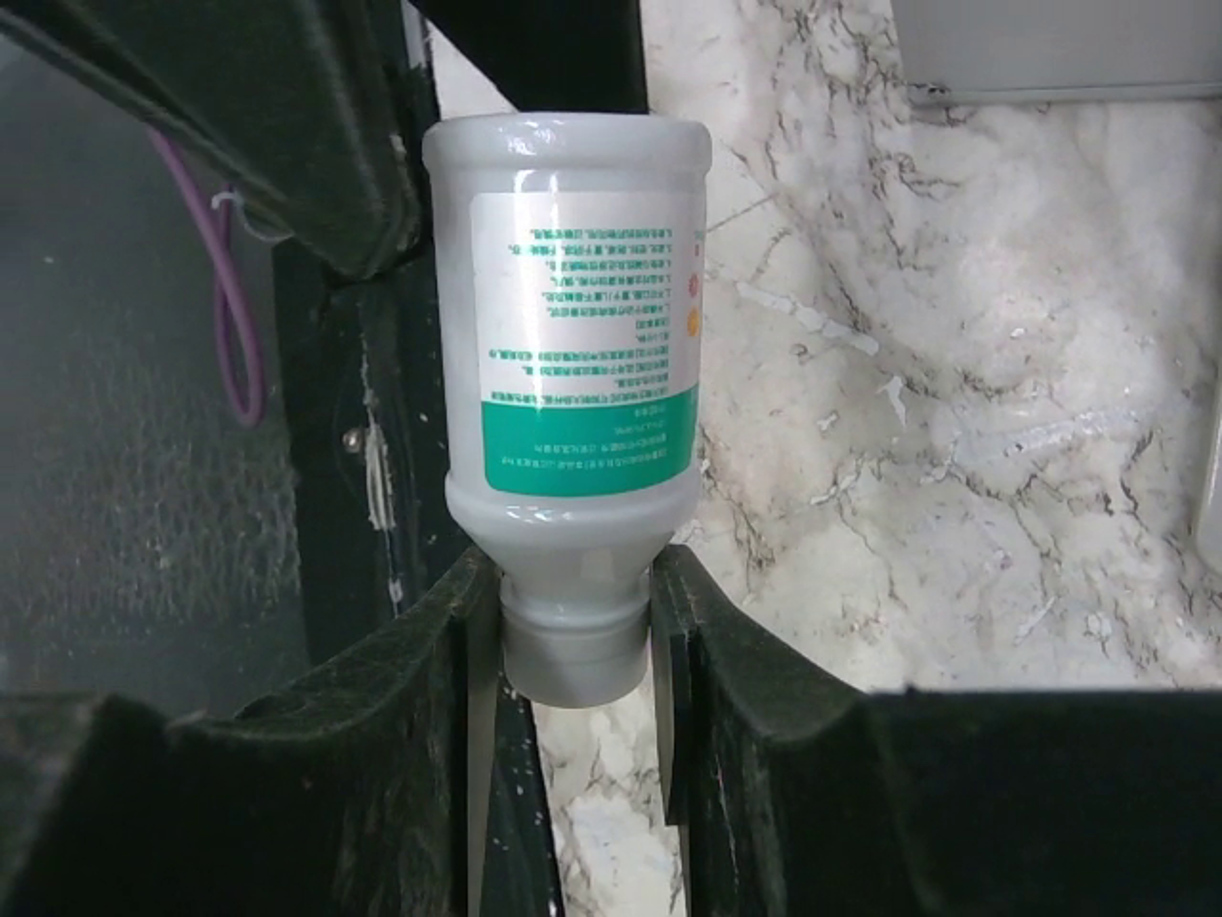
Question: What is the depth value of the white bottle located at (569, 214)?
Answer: Roughly 4.0 inches from the viewpoint.

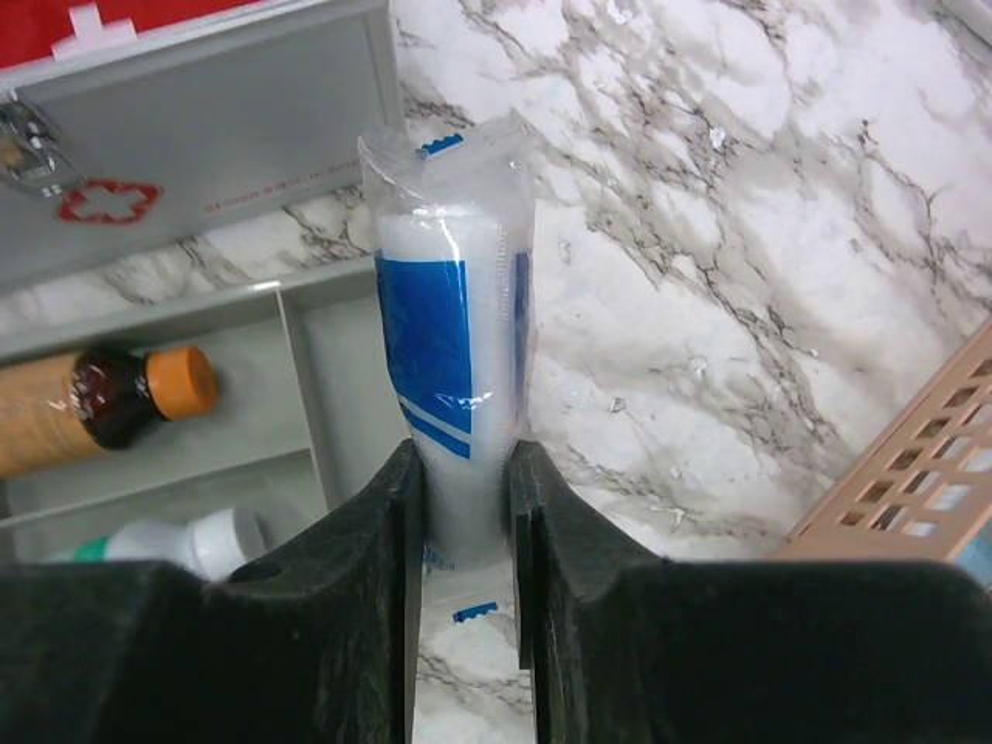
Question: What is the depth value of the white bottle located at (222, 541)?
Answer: Roughly 9.2 inches from the viewpoint.

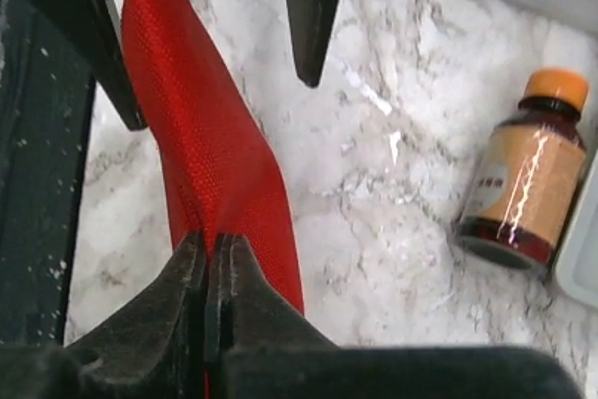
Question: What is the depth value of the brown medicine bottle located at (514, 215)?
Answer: Roughly 10.4 inches from the viewpoint.

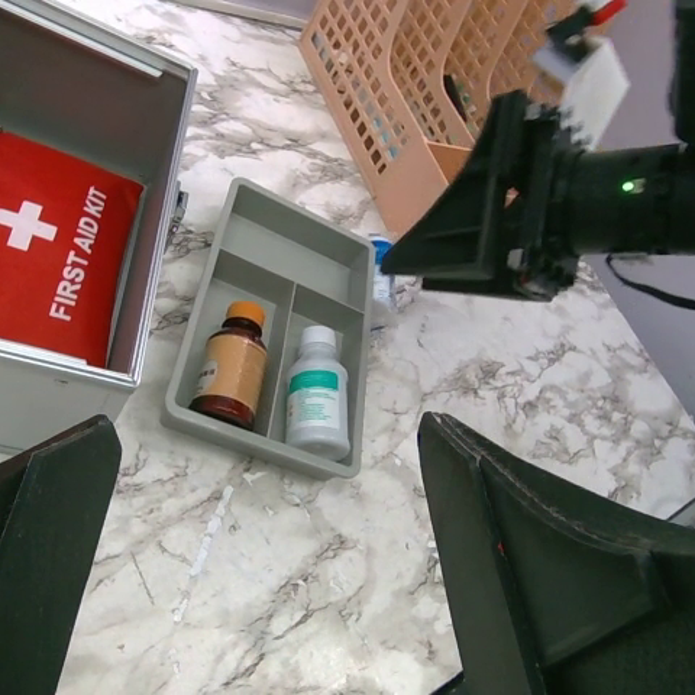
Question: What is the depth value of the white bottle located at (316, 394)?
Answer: Roughly 15.6 inches from the viewpoint.

